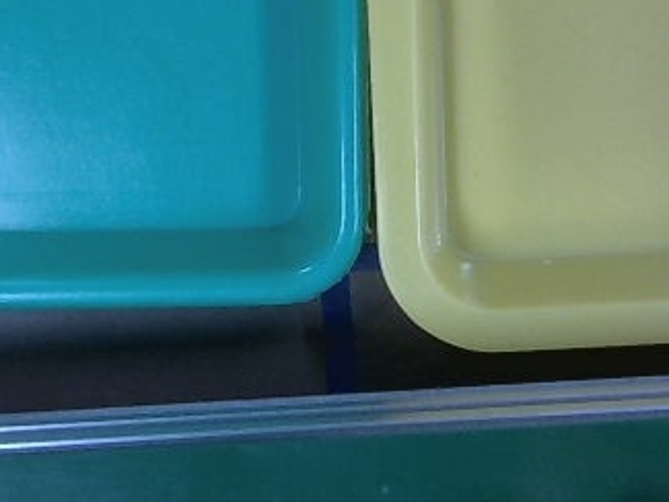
At what distance from the camera does point column 342, row 214 appear? Answer in mm.
Answer: 299
Distance of point column 192, row 422 from the lens? Answer in mm.
Answer: 273
Say the depth of point column 593, row 344. Answer in mm.
Answer: 303
distance from point column 593, row 344 to point column 532, row 95? Answer in mm.
Answer: 83
Please tell me the depth of point column 56, row 81 as seen from the camera. Answer in mm.
Answer: 309
What's the depth of point column 128, row 252 in this frame? Answer in mm.
Answer: 311
